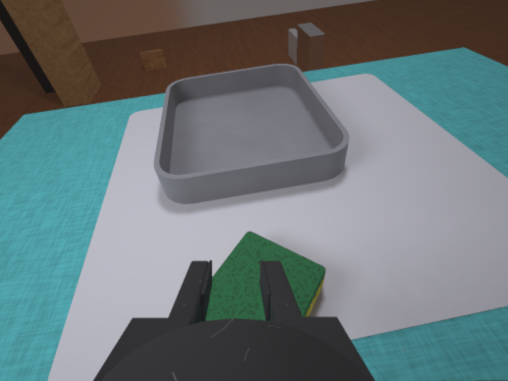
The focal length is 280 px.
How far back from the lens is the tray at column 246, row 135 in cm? It's about 38.2 centimeters away.
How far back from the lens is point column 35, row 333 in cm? It's about 21.6 centimeters away.
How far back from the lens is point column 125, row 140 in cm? It's about 40.8 centimeters away.
